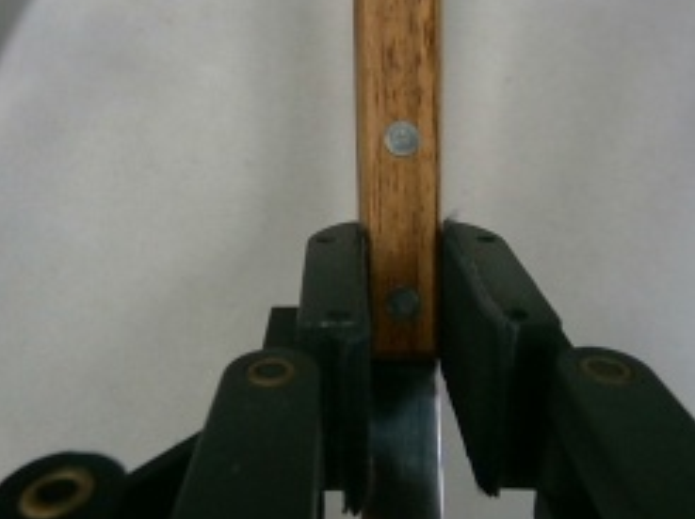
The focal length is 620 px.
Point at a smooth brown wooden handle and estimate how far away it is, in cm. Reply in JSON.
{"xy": [396, 286], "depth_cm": 8.8}
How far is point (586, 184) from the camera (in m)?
0.138
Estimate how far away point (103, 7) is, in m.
0.136
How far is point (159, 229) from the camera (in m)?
0.130
